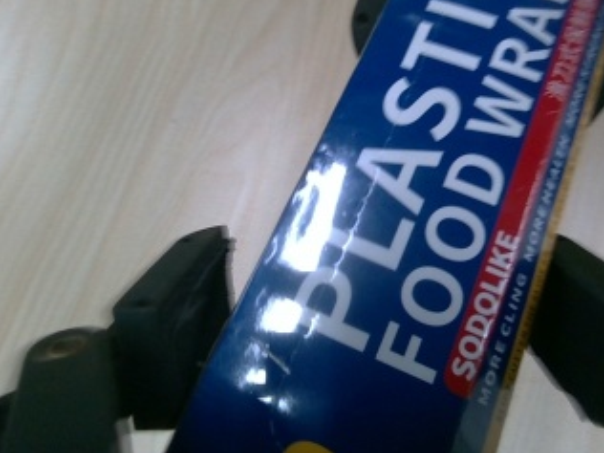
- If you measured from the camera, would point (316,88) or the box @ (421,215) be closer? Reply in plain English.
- The box @ (421,215) is nearer the lens.
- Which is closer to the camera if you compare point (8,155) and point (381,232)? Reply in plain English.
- Point (381,232) is closest.
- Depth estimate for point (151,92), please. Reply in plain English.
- 23.9 cm.
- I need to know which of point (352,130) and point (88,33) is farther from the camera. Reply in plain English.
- Point (88,33), it's more distant.
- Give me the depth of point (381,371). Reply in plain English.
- It's 6.8 cm away.
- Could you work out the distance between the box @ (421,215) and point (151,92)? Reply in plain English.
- About 21.0 cm apart.
